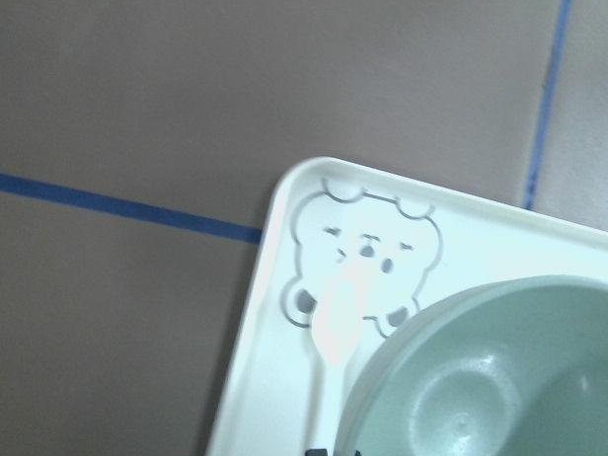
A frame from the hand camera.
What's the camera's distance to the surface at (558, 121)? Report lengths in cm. 36.6 centimeters
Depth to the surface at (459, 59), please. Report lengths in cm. 33.8 centimeters
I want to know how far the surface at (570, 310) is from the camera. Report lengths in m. 0.179 meters
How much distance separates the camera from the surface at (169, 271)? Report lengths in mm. 274 millimeters
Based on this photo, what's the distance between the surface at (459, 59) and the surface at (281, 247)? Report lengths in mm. 192 millimeters
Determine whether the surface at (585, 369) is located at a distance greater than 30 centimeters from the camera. no
